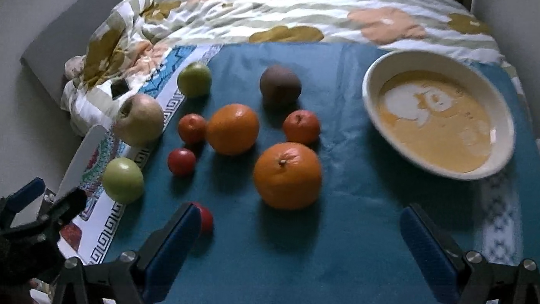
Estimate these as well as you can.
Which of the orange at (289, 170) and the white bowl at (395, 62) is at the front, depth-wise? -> The orange
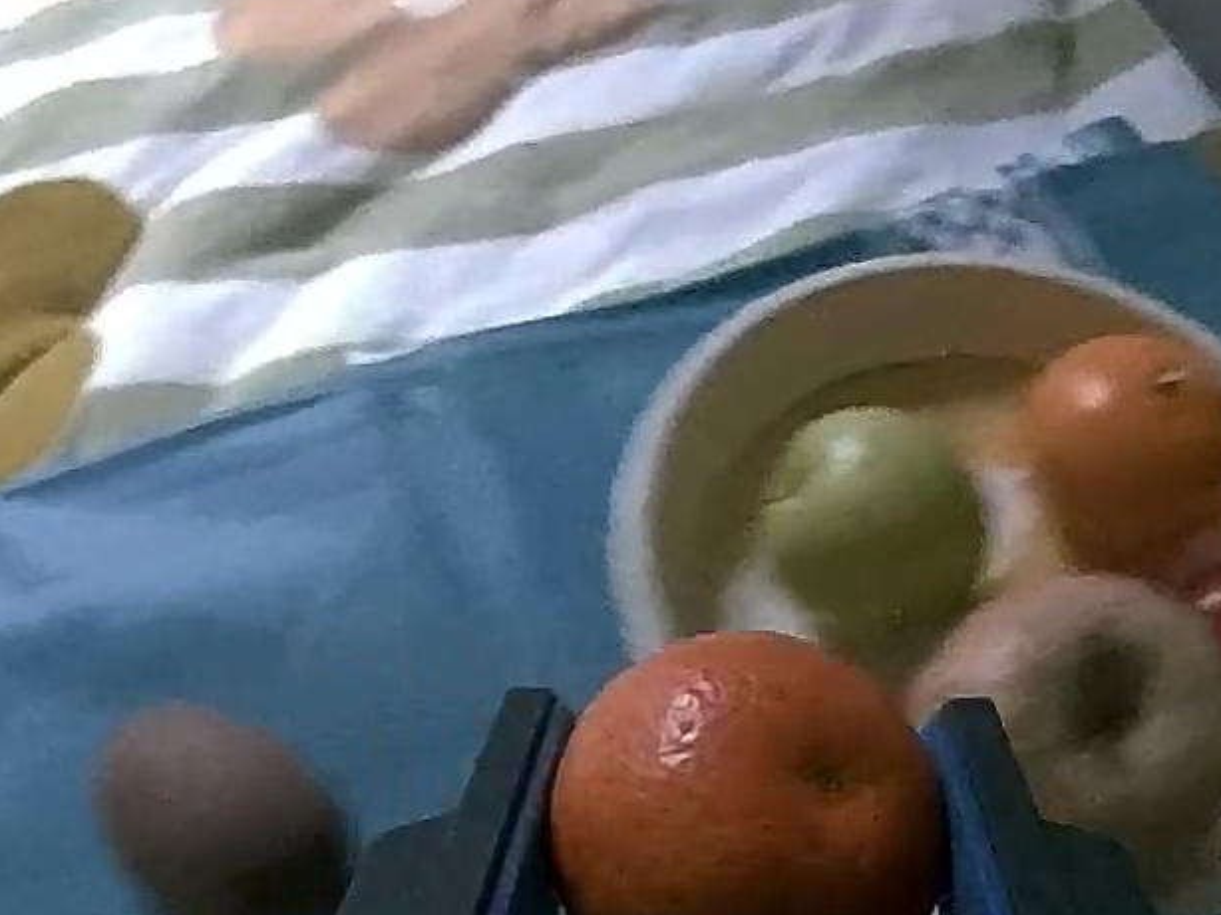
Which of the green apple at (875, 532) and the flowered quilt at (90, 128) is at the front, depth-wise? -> The green apple
